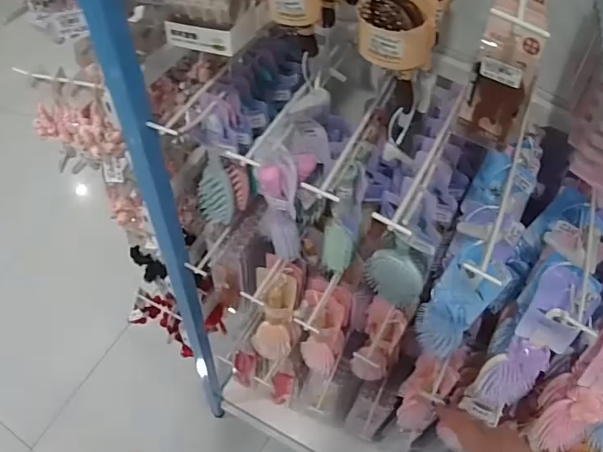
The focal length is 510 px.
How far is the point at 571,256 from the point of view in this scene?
522mm

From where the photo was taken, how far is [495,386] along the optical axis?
2.186 feet

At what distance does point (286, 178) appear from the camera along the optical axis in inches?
25.16

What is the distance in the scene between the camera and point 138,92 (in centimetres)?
53.3

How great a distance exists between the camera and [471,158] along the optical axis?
66.0 centimetres

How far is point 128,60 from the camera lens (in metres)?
0.495

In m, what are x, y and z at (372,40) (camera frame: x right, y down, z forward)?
(0.068, -0.158, 0.416)

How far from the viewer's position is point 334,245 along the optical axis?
71.8 cm

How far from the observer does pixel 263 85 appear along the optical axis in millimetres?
750

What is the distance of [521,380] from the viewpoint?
2.069 feet
